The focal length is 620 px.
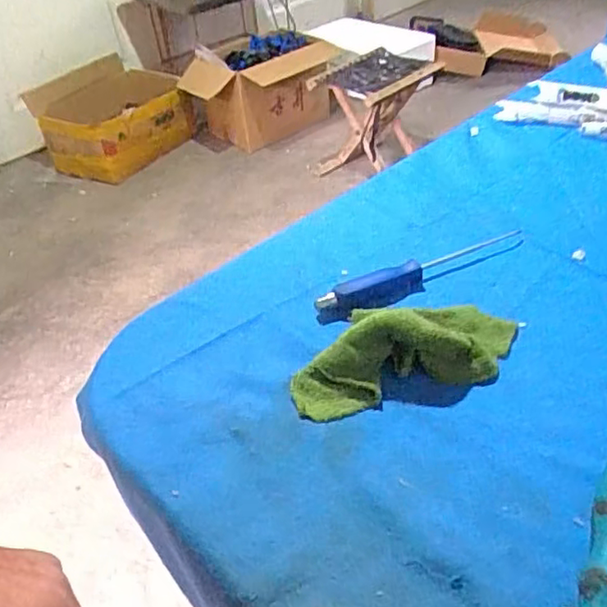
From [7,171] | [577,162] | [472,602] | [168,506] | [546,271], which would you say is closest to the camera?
[472,602]

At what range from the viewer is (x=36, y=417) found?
51.10 inches

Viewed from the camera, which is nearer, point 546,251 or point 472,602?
point 472,602

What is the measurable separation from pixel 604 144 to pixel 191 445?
52.9cm

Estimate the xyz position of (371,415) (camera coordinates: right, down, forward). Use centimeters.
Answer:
(4.4, 7.3, 40.5)

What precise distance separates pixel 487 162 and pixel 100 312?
3.830ft

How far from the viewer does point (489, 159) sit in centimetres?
64.7

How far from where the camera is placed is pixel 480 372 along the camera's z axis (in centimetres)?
41.6

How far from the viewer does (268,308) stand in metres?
0.496

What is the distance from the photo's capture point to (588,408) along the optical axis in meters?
0.397

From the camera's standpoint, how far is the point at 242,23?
2.256 m

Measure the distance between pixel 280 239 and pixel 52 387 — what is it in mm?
950

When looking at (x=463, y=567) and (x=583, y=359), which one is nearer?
(x=463, y=567)

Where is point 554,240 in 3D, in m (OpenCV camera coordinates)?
(0.216, -0.054, 0.531)

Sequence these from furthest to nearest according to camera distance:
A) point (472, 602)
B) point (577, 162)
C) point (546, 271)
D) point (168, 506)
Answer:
1. point (577, 162)
2. point (546, 271)
3. point (168, 506)
4. point (472, 602)

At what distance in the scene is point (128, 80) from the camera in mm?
2284

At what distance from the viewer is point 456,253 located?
52.2cm

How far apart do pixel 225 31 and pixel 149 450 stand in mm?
2182

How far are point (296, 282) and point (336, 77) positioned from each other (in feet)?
5.298

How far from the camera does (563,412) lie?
395mm

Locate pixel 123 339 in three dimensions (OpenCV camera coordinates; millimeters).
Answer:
(-142, 28, 489)

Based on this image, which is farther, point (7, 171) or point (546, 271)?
point (7, 171)

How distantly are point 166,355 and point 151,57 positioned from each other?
2.042 meters
